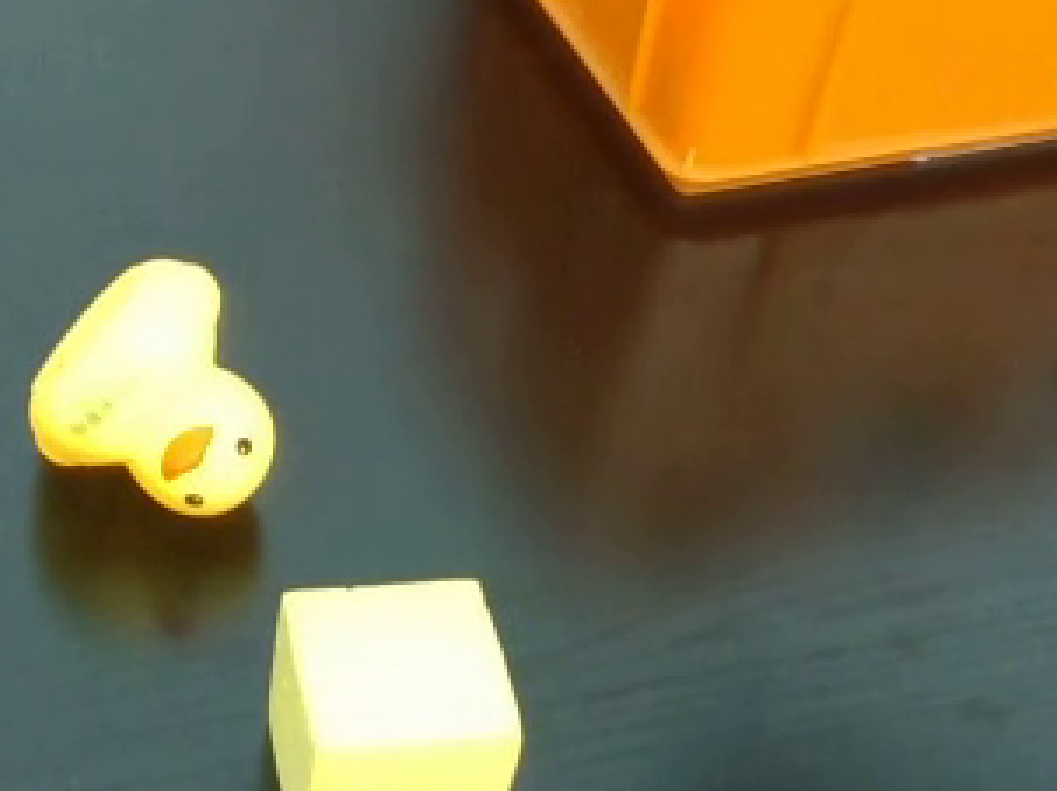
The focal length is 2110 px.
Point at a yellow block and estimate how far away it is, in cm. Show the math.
Pixel: (397, 719)
Endpoints: (274, 735), (518, 713)
Size in pixels = √((518 - 274)² + (735 - 713)²) = 245 px
Physical size ≈ 4.4 cm
Distance from the camera = focal length × physical size / size in pixels = 2110 × 4.4 / 245 = 37.9 cm
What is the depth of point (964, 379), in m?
0.488
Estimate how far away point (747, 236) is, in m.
0.516
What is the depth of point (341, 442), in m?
0.447
